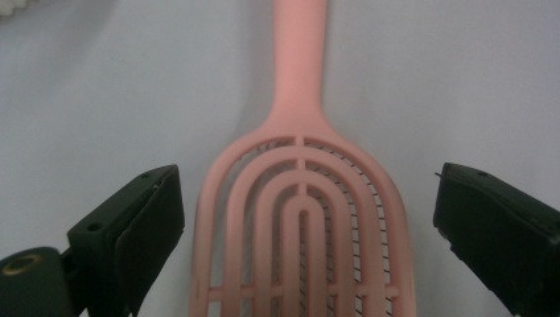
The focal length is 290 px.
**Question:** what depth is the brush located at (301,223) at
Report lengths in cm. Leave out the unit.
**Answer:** 10.3

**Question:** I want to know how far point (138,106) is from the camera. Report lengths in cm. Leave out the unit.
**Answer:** 13.8

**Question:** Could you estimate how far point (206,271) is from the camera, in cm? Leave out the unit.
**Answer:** 8.3

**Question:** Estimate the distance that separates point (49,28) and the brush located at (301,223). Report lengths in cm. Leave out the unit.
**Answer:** 15.7

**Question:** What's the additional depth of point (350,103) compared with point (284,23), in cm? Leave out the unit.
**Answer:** 2.3

